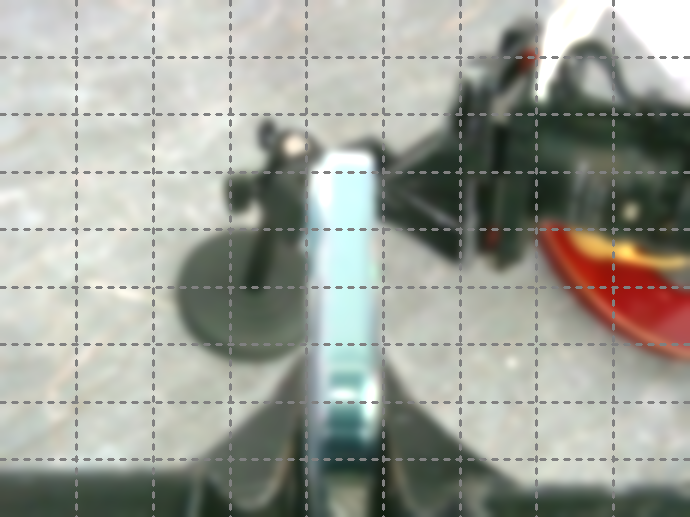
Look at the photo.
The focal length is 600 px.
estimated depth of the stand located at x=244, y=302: 44.6 cm
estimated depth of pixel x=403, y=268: 52.0 cm
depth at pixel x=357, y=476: 9.4 cm
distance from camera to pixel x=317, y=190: 12.2 cm
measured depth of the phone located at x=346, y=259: 10.6 cm
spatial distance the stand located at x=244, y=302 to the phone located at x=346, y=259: 35.0 cm
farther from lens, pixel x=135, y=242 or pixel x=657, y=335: pixel x=657, y=335
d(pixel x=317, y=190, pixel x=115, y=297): 36.1 cm
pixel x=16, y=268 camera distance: 43.4 cm
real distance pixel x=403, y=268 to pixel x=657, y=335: 24.9 cm
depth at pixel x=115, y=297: 44.2 cm
